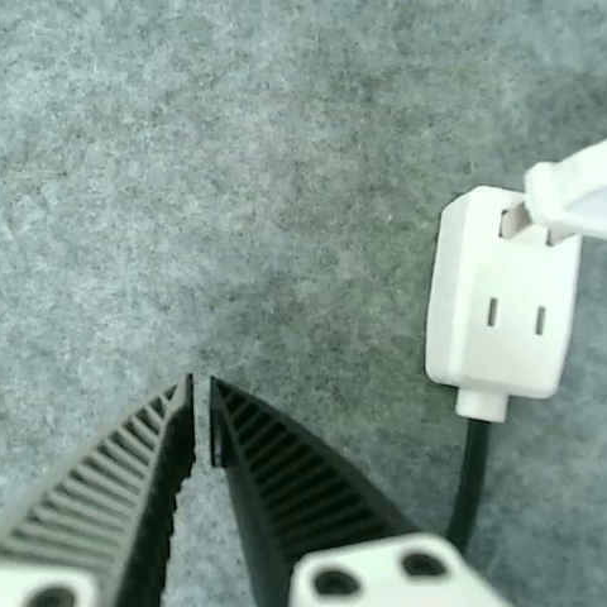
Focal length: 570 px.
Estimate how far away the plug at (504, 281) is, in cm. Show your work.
Actual size ~ 5.6 cm
Edges: (485, 419), (517, 192)
Size in pixels = sqrt((517 - 485)**2 + (419 - 192)**2) = 229 px
Distance = focal length * actual size / size in pixels = 570 * 5.6 / 229 = 13.9 cm
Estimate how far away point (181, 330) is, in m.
0.159
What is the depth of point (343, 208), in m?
0.161
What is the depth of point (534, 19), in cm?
16.7
